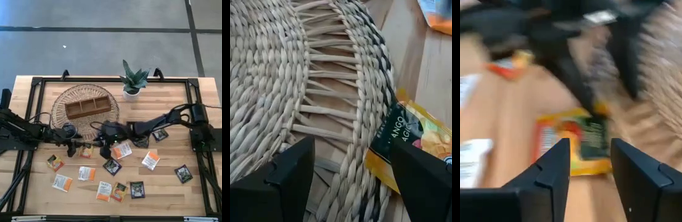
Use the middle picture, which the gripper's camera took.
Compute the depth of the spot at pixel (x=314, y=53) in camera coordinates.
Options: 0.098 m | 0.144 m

0.144 m

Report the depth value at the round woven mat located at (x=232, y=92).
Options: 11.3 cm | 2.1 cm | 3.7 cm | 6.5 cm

11.3 cm

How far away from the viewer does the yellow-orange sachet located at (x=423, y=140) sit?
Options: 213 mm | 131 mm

131 mm

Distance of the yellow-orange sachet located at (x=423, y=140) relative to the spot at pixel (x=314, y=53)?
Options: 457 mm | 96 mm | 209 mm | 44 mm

96 mm

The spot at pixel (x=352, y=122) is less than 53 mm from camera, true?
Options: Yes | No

No

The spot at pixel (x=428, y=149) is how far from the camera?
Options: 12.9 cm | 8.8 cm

12.9 cm

